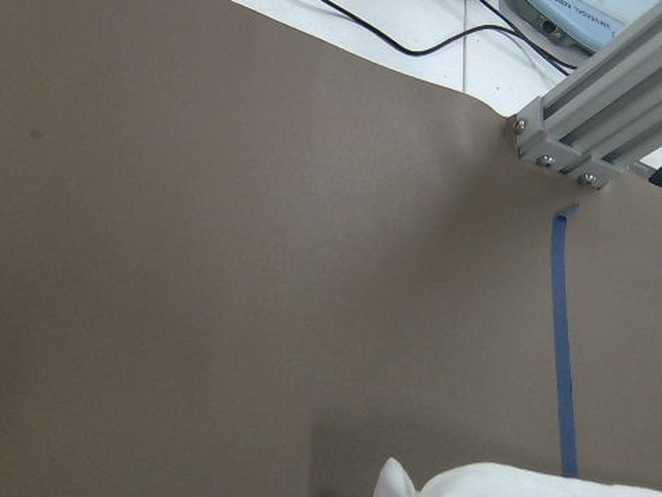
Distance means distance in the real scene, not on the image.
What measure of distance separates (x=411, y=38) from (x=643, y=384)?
0.34 metres

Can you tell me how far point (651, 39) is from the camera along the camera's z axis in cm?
30.5

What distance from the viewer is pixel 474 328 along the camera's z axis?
32.1cm

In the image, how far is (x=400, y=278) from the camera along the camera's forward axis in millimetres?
313

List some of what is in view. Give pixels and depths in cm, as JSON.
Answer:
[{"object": "aluminium post", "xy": [643, 62], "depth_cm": 31.0}]

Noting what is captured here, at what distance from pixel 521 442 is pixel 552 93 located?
0.19 metres

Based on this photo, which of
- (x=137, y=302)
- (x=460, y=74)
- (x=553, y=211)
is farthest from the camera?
(x=460, y=74)

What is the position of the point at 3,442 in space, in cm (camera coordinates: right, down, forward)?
(-10.9, 6.5, 21.4)

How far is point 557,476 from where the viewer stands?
0.29 metres

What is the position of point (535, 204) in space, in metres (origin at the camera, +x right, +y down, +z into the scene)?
(0.119, -0.026, 0.376)

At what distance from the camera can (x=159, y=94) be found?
293mm

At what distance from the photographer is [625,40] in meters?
0.32

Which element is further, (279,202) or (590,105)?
(590,105)

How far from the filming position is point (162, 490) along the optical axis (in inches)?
9.04

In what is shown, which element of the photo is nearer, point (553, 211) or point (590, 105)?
point (590, 105)

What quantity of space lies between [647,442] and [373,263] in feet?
0.59

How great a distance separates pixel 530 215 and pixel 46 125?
0.842 feet

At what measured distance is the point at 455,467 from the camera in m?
0.29
